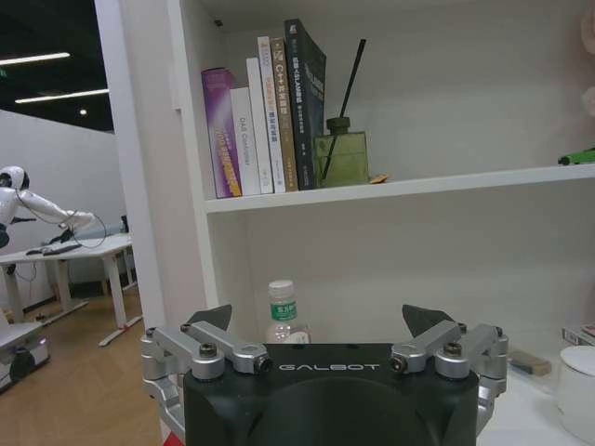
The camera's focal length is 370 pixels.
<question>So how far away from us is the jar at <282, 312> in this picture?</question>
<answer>about 0.57 m</answer>
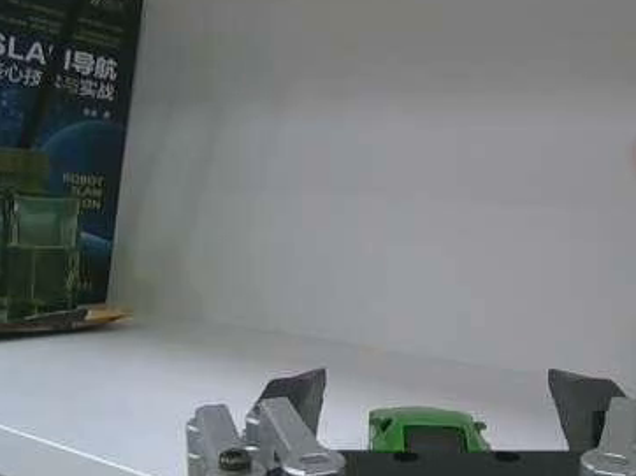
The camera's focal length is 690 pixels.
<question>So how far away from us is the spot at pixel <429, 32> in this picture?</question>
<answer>about 0.43 m</answer>
